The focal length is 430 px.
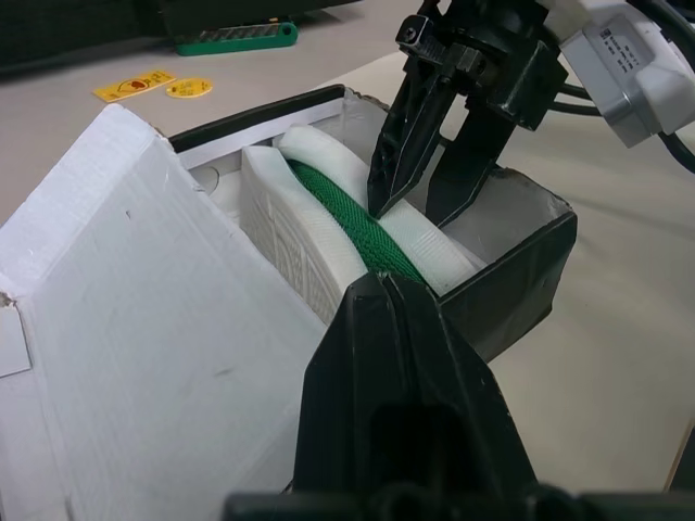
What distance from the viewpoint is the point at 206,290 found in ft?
0.537

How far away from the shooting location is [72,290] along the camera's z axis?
0.203 metres

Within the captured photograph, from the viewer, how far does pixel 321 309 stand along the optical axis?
16.0cm

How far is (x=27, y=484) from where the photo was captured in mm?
157

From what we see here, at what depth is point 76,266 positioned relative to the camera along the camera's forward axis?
207 mm

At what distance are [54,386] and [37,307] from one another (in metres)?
0.052

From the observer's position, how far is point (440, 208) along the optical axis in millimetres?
224

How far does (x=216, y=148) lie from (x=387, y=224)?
0.105 m

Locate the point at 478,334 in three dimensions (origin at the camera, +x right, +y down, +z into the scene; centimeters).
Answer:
(5.4, 3.0, 17.5)

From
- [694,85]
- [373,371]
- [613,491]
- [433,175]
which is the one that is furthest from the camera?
[433,175]

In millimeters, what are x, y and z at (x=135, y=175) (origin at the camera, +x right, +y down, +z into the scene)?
(-102, -42, 205)

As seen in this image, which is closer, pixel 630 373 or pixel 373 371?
pixel 373 371

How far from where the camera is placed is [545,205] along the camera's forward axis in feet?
0.629

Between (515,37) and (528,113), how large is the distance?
2.9 cm

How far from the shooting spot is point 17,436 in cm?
16.8

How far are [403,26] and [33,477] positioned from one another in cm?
23.0

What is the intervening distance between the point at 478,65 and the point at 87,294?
0.198 meters

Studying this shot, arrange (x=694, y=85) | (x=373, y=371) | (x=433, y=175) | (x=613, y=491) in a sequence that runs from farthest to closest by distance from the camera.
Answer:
(x=433, y=175)
(x=613, y=491)
(x=694, y=85)
(x=373, y=371)

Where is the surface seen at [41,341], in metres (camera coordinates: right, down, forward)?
(-0.142, 0.037, 0.198)

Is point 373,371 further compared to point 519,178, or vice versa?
point 519,178

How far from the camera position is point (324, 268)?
0.164 m

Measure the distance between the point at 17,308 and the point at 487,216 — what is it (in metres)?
0.243
